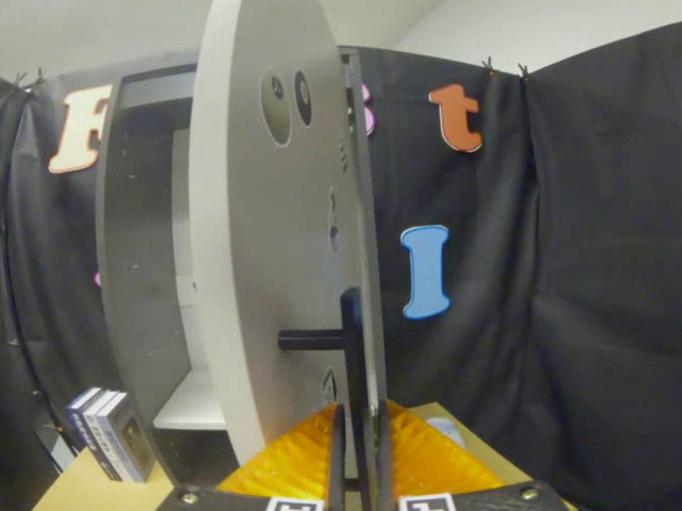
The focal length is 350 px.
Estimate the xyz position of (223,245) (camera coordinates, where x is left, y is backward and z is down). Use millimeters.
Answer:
(39, -111, -4)

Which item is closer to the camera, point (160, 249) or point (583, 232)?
point (160, 249)

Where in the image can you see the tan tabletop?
[85,510]

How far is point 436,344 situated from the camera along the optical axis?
41.42 inches

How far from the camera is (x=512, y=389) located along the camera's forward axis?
1080mm

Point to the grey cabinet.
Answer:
(133, 224)

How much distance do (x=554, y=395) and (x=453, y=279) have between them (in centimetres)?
58.7

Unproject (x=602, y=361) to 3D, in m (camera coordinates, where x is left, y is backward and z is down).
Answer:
(-0.760, -0.766, 0.350)

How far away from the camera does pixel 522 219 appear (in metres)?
1.07

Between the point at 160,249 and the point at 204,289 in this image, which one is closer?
the point at 204,289

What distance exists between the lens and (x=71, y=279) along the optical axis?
0.74 m

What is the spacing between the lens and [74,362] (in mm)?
726

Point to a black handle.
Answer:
(352, 340)

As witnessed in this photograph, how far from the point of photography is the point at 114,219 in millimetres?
408

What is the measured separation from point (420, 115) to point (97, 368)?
4.217 feet

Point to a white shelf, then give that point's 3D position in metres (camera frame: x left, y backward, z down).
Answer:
[191,400], at (0.271, -0.530, 0.290)

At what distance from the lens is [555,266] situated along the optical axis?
968 mm

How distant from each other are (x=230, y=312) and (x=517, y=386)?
4.269ft

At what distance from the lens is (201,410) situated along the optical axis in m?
0.50

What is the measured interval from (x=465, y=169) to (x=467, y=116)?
22.5cm

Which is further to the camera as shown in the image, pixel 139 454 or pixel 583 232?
pixel 583 232
